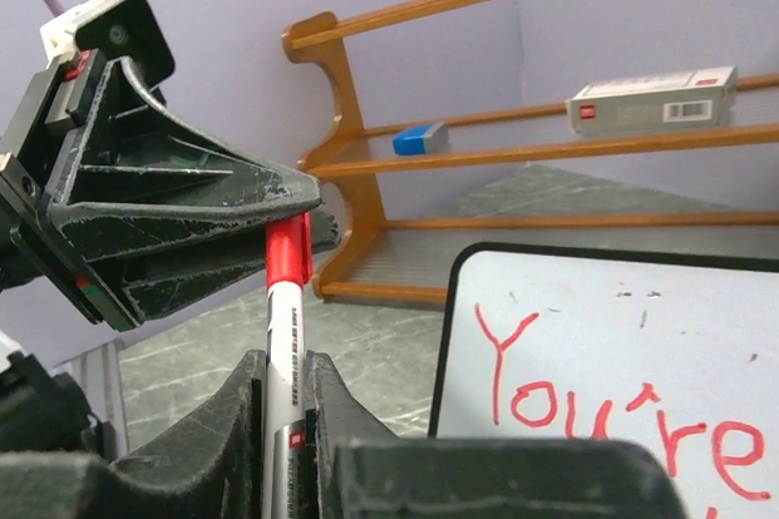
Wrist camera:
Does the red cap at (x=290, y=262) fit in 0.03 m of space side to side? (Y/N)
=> Y
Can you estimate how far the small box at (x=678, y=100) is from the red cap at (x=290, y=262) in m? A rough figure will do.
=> 0.43
